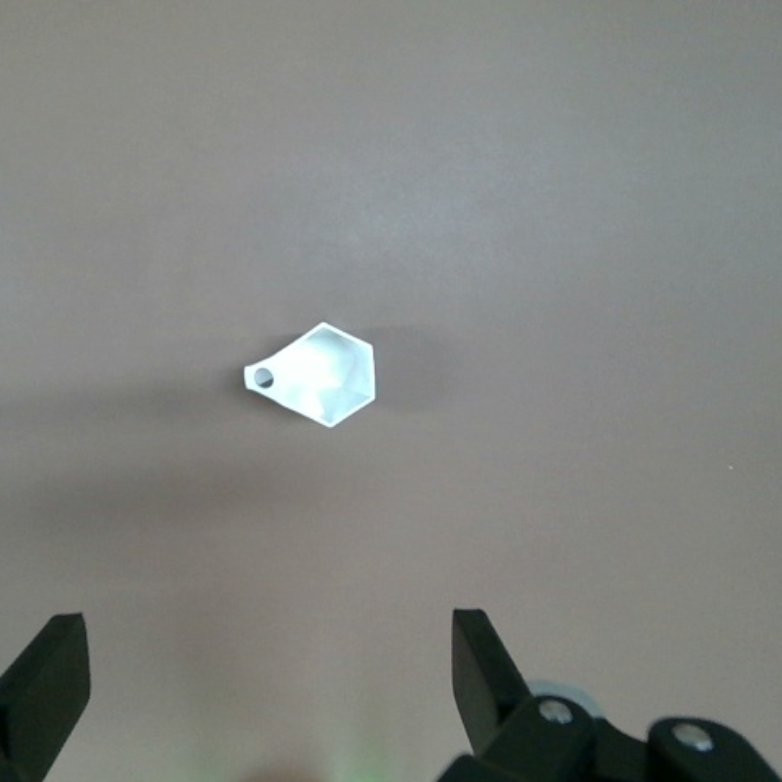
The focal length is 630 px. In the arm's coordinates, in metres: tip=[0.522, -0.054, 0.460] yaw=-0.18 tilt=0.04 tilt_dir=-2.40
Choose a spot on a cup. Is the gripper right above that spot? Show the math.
Cup: at (316, 373)
Going straight down, the gripper lands at: (307, 386)
Gap right in the picture ≈ 0.008 m
Gap up in the picture ≈ 0.012 m
Picture right, in the arm's axes = (cos(yaw), sin(yaw)) = (cos(-0.18), sin(-0.18)) = (0.984, -0.179)
Picture up, in the arm's axes = (-sin(yaw), cos(yaw)) = (0.179, 0.984)
Move = gap right × picture right + gap up × picture up = 0.008 × (0.984, -0.179) + 0.012 × (0.179, 0.984) = (0.010, 0.010) m
New position = tip + move = (0.522, -0.054) + (0.010, 0.010) = (0.532, -0.044) m
Distance to move = √(0.010² + 0.010²) = 0.014 m
Lined up (within 0.02 m)? 0.014 < 0.02, so yes
